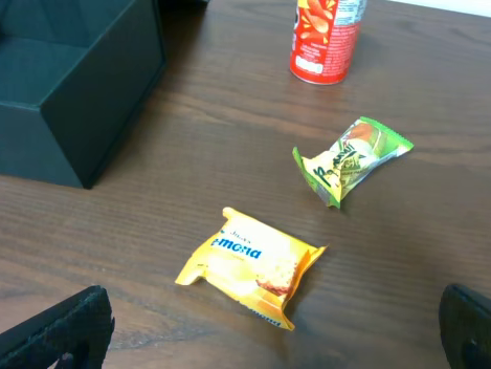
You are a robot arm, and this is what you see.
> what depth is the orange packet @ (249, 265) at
20 centimetres
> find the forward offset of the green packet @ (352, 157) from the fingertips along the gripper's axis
17 centimetres
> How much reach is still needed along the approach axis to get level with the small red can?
29 centimetres
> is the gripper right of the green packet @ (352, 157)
No
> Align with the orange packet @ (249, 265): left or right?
Left
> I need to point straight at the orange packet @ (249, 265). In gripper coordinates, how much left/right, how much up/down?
Left: 1 centimetre; down: 6 centimetres
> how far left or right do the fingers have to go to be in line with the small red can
Right: 5 centimetres
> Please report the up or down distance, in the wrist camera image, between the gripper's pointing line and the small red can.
Up: 6 centimetres
